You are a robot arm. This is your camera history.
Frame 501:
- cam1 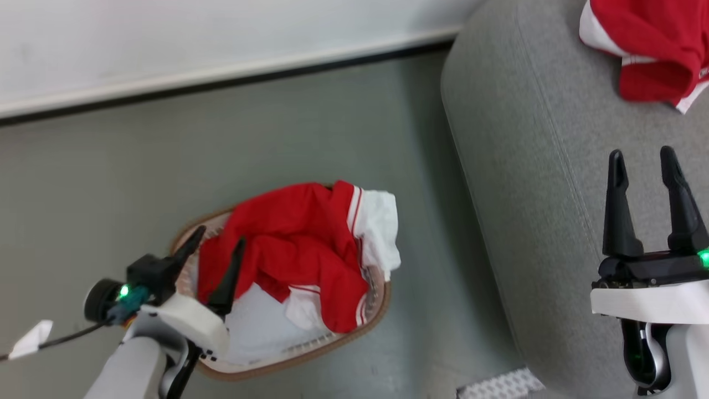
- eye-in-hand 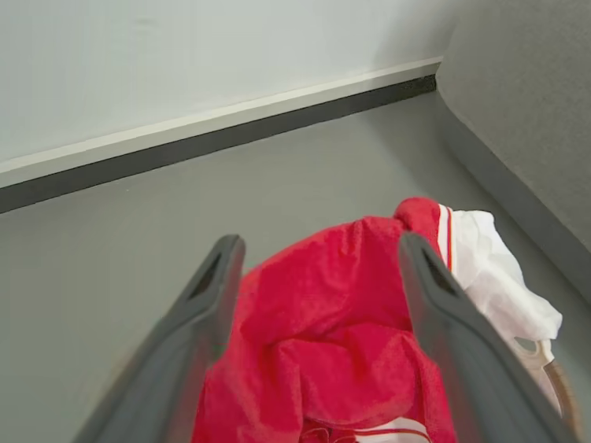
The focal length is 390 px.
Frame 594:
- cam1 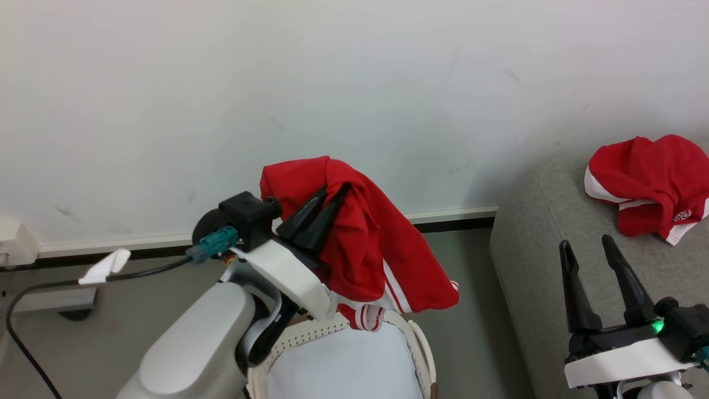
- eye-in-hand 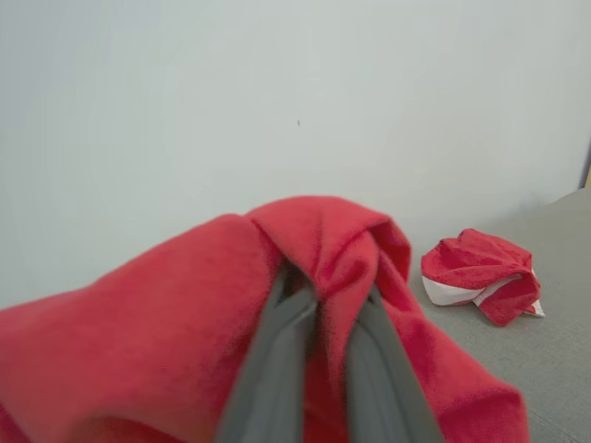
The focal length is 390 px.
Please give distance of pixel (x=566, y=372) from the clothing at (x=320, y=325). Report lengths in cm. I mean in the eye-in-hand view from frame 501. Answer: 33.7 cm
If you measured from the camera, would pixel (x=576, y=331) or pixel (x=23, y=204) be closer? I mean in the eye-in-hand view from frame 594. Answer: pixel (x=23, y=204)
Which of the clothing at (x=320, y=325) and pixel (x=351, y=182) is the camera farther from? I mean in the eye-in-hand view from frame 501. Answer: pixel (x=351, y=182)
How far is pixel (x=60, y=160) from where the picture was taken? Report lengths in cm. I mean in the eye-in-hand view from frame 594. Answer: 42.7 cm
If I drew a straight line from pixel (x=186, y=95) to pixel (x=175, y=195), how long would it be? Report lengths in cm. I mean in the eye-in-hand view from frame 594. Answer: 13.1 cm
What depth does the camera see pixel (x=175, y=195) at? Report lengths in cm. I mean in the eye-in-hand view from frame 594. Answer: 51.9 cm
